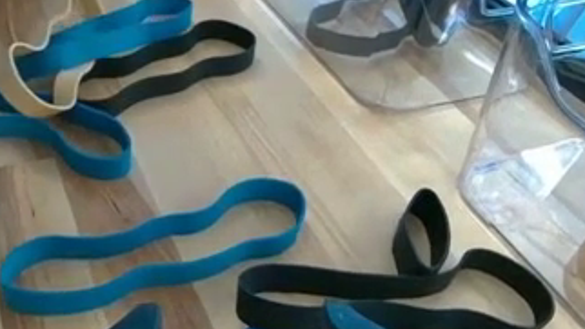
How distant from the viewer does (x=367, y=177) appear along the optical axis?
354 mm

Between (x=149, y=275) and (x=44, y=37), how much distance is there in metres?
0.225

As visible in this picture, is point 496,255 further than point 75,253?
Yes

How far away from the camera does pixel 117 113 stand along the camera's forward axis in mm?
356

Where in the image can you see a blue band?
(153, 244)

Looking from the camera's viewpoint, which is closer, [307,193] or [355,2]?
[307,193]

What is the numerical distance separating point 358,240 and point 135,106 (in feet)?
0.535

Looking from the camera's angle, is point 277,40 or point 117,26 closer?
point 117,26

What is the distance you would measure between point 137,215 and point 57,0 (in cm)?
24.0

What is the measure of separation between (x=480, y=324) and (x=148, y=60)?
264 mm

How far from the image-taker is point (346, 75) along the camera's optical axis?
0.428 meters

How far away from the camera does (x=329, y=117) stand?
39.3 cm

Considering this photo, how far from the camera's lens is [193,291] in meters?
0.267

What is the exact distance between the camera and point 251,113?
15.06 inches

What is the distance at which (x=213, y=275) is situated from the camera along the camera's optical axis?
0.905 ft

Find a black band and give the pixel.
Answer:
[398, 288]

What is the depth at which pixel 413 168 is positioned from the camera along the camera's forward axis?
0.367 meters

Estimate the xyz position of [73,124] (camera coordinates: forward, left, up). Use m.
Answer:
(0.341, 0.131, 0.025)

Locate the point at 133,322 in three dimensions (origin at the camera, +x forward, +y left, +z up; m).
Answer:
(0.088, 0.025, -0.025)
